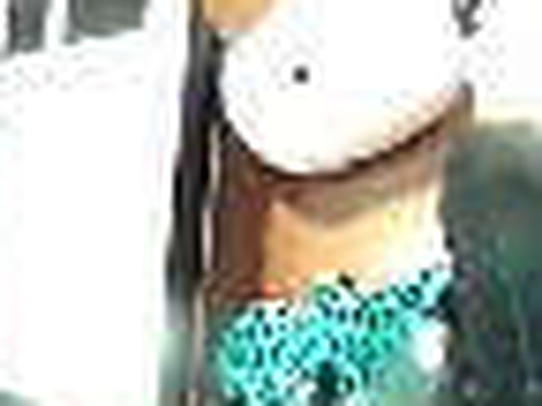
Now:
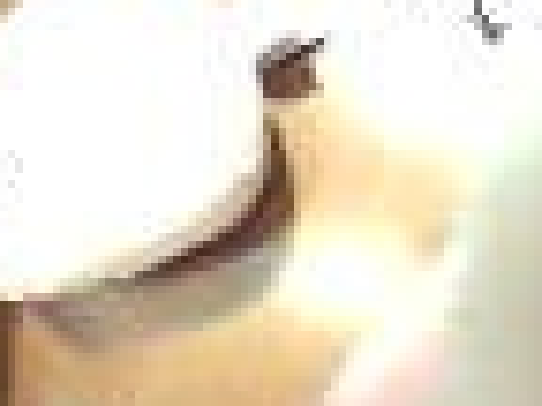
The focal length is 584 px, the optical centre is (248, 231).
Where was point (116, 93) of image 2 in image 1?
[380, 27]
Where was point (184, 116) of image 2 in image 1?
[422, 39]
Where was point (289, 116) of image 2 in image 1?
[468, 47]
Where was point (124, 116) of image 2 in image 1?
[387, 40]
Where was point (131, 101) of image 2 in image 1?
[390, 31]
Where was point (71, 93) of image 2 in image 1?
[351, 28]
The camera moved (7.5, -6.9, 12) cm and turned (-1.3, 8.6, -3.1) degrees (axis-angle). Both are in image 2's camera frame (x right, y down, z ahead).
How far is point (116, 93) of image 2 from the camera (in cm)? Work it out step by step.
Match in image 1: (380, 27)
Lens distortion: too large to triangulate
Depth by eye ≈ 18.7 cm
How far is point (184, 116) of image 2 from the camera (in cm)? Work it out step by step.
Match in image 1: (422, 39)
Lens distortion: too large to triangulate
Depth by eye ≈ 19.0 cm
